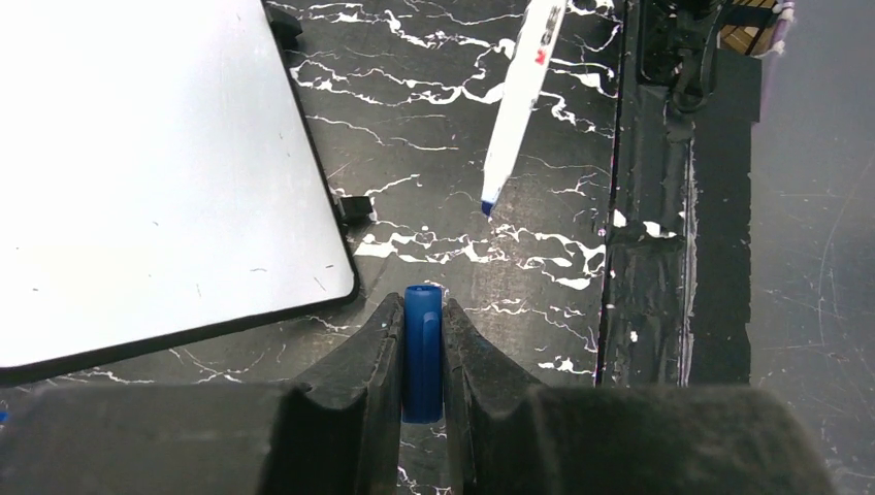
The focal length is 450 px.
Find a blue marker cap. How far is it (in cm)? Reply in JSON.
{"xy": [423, 298], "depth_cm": 12.4}
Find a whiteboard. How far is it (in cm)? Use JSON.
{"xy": [171, 236], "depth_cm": 20.1}
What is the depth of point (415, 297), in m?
0.124
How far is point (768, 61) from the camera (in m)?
0.403
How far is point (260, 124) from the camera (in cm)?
28.2
